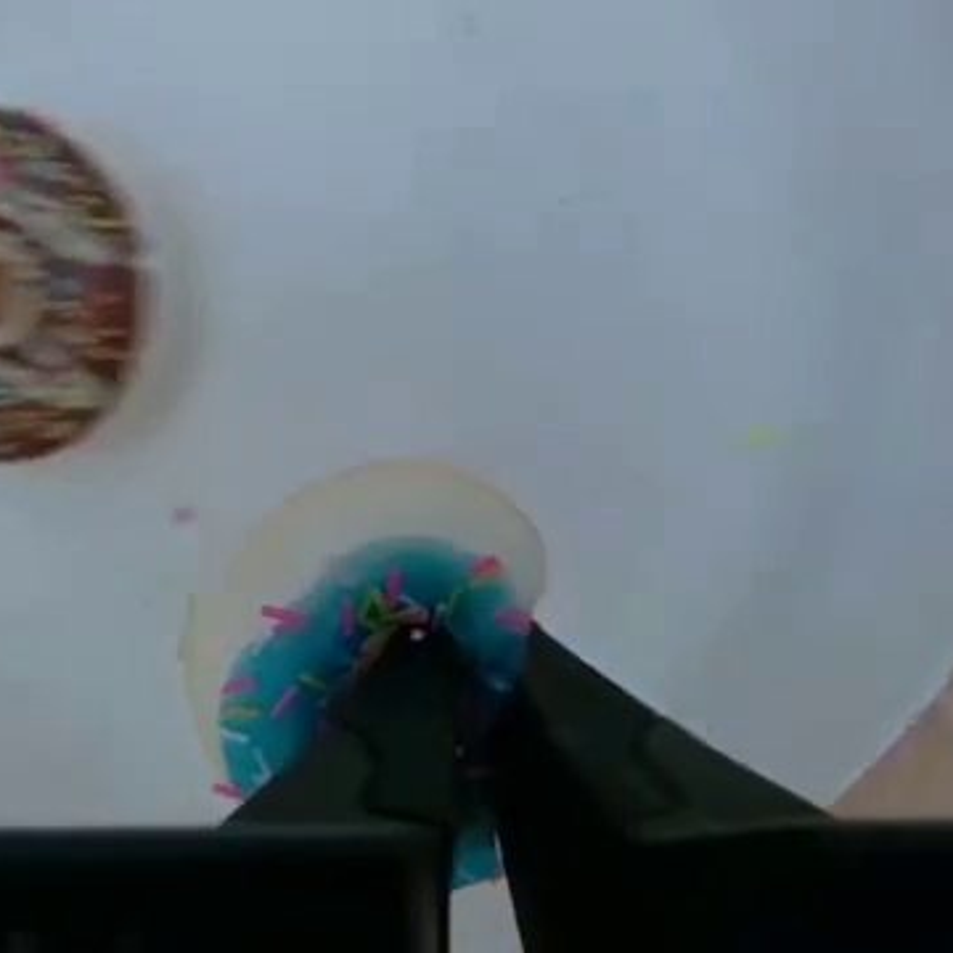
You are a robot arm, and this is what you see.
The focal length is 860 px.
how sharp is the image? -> pretty soft and blurry
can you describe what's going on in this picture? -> a dark two-fingered gripper is reaching over a blue-frosted donut with colorful sprinkles on a plain white surface. another donut with brown icing and pale streaks is partly cut off at the left edge. a couple of tiny colored specks are scattered on the surface.
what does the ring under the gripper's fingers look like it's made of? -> donut dough with icing and sprinkles, or an imitation of it
How far am I from the tiny blue donut near <348, 636>, measured at the fingertips in cm? -> 1.6
